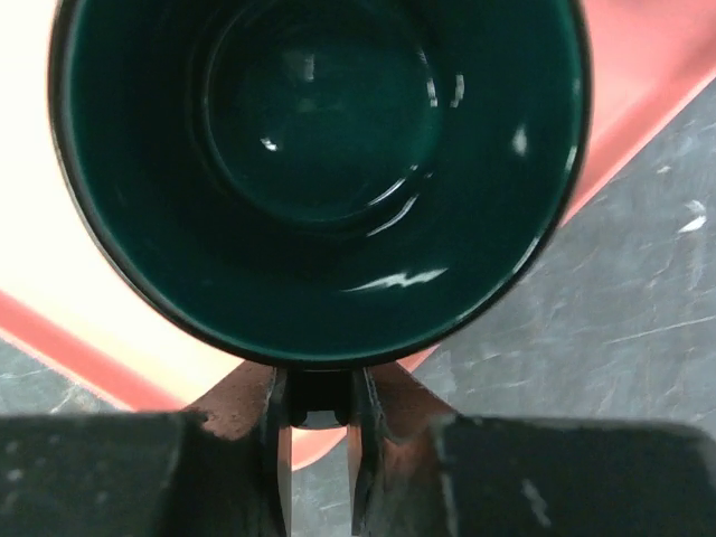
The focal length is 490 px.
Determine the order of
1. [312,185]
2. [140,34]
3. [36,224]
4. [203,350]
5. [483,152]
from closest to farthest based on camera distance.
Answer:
[140,34] → [483,152] → [312,185] → [36,224] → [203,350]

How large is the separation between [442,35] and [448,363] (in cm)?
12.9

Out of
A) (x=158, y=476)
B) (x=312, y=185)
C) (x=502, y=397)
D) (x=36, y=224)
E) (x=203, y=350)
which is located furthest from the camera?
(x=502, y=397)

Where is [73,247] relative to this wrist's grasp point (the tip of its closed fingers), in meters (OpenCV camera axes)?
(-0.091, -0.025, 0.017)

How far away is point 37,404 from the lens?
191 millimetres

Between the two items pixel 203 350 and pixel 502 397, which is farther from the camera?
pixel 502 397

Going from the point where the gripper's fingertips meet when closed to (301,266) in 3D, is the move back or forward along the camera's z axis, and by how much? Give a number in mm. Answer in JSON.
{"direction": "back", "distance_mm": 29}

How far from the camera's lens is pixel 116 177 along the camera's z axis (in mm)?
89

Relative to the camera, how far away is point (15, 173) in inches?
6.11

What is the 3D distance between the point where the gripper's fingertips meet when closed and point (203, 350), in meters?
0.064

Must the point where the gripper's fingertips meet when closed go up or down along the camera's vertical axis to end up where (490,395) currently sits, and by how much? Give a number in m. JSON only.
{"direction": "down", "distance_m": 0.037}

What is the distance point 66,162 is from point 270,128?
61 millimetres

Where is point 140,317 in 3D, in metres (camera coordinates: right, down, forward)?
(-0.083, 0.018, 0.178)

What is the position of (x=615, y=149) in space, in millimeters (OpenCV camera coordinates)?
(87, -40, 168)

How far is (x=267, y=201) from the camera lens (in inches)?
5.25

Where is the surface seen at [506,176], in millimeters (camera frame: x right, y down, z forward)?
(31, -20, 105)

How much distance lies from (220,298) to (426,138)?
69 millimetres

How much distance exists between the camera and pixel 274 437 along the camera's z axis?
0.290 ft

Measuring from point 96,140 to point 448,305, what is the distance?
0.240 ft

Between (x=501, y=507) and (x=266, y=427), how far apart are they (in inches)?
2.07

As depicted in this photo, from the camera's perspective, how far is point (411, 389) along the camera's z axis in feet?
0.290

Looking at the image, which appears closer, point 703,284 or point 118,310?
point 118,310

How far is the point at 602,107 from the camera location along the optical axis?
166 mm

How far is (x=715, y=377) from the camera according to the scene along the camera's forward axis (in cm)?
21.6

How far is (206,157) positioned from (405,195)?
5.4 centimetres

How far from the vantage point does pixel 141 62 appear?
94 mm

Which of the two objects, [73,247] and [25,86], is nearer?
[25,86]
